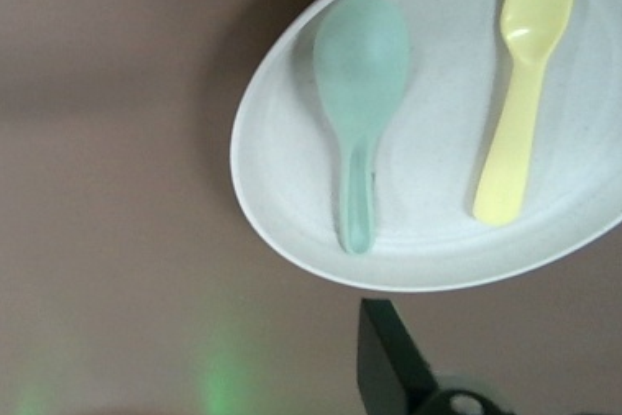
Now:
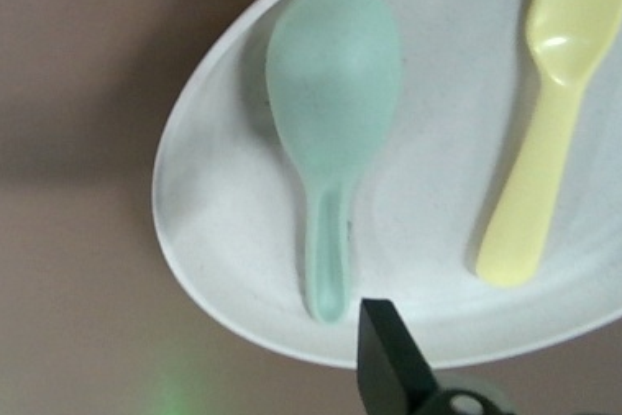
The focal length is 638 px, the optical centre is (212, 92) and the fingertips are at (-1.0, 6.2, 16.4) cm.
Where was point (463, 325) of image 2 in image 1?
[464, 257]
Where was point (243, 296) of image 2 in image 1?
[293, 232]
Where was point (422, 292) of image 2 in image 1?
[431, 231]
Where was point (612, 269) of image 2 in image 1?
[579, 208]
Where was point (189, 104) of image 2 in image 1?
[257, 83]
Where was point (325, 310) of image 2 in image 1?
[355, 245]
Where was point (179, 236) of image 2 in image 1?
[247, 183]
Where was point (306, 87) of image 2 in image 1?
[341, 69]
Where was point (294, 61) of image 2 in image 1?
[333, 50]
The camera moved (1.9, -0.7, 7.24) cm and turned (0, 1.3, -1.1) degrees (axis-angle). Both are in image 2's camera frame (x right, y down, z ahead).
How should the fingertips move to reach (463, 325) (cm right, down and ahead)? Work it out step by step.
In image 1: (464, 257)
Lens distortion: small
With the camera's turn undone = (464, 257) rotated by (0, -1.3, 1.1) degrees = (444, 260)
Shift in y = 260 - 325 = -65 px
Pixels from centre = 260 - 92 = 168 px
Depth = (focal length * move down - pixels from centre * move ahead) / shift = (638 * (-0.7) - 168 * 7.24) / (-65) = (-446.6 - 1216.32) / (-65) = -1662.92 / (-65) = 25.6 cm
Right of the camera = (x - centre x) * depth / focal length = (463 - 212) * 25.6 / 638 = 10.1 cm
Down from the camera = (y - centre y) * depth / focal length = (325 - 92) * 25.6 / 638 = 9.3 cm
From the fingertips = (right, down, depth) - fingertips = (10.1, 9.3, 25.6) - (-1.0, 6.2, 16.4) = (11.1, 3.1, 9.2) cm
Between the fingers? no
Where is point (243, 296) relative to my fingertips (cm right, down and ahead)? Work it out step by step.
In image 1: (293, 232)
Lens distortion: small
With the camera's turn undone = (293, 232) rotated by (0, -1.3, 1.1) degrees = (276, 233)
Shift in y = 233 - 296 = -63 px
Pixels from centre = 233 - 92 = 141 px
Depth = (focal length * move down - pixels from centre * move ahead) / shift = (638 * (-0.7) - 141 * 7.24) / (-63) = (-446.6 - 1020.84) / (-63) = -1467.44 / (-63) = 23.3 cm
Right of the camera = (x - centre x) * depth / focal length = (243 - 212) * 23.3 / 638 = 1.1 cm
Down from the camera = (y - centre y) * depth / focal length = (296 - 92) * 23.3 / 638 = 7.5 cm
From the fingertips = (right, down, depth) - fingertips = (1.1, 7.5, 23.3) - (-1.0, 6.2, 16.4) = (2.1, 1.3, 6.9) cm
Between the fingers? no
